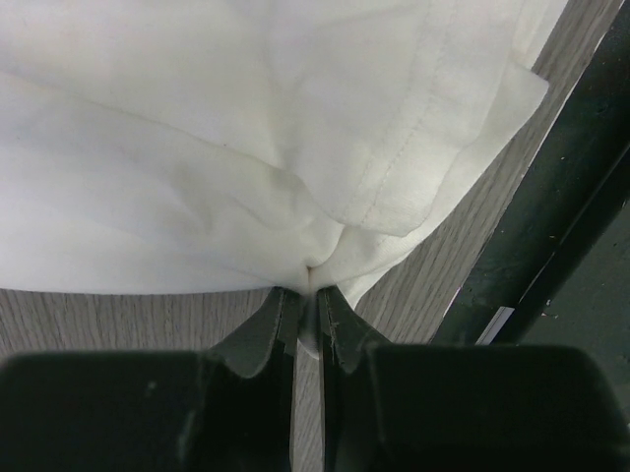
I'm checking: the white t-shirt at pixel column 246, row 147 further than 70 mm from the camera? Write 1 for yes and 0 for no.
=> 1
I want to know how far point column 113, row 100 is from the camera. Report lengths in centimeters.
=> around 9.7 cm
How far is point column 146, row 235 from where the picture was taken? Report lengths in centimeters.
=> around 12.4 cm
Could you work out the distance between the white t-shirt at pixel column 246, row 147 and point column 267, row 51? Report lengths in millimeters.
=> around 25 mm
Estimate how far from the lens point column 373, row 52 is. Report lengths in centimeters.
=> around 8.7 cm
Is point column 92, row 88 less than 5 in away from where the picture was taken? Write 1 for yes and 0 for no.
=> 1
